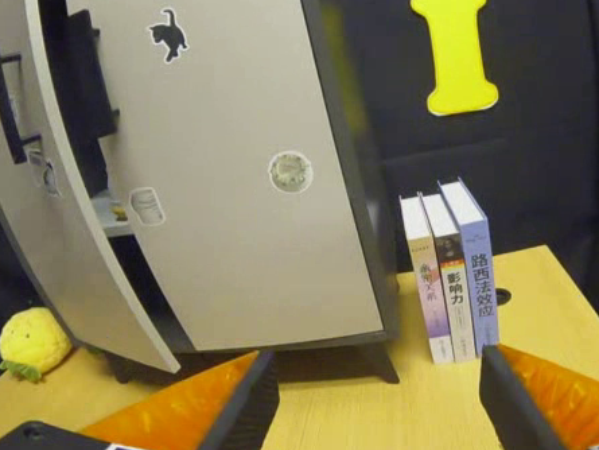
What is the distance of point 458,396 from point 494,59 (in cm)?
73.5

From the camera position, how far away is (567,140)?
2.778ft

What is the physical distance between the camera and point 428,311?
55.1 cm

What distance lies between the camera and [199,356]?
718 millimetres

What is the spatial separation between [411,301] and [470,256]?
277 millimetres

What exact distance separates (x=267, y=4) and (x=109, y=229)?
1.183 ft

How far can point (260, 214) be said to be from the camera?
1.479ft

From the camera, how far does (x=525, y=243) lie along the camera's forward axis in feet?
3.120

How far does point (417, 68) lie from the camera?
2.522ft

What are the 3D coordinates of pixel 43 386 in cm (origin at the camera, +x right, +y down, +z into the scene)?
(-53.6, 39.2, 71.1)

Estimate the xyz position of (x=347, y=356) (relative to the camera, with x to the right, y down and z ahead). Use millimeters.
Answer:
(70, 240, 657)

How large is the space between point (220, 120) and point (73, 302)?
352 millimetres

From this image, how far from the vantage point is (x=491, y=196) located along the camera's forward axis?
0.892m

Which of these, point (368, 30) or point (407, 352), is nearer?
point (407, 352)

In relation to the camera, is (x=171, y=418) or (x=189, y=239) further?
(x=189, y=239)

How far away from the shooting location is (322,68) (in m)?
0.374

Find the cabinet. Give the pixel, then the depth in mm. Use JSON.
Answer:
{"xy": [205, 76], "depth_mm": 386}

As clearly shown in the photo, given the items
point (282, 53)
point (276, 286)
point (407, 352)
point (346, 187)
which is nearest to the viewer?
point (282, 53)
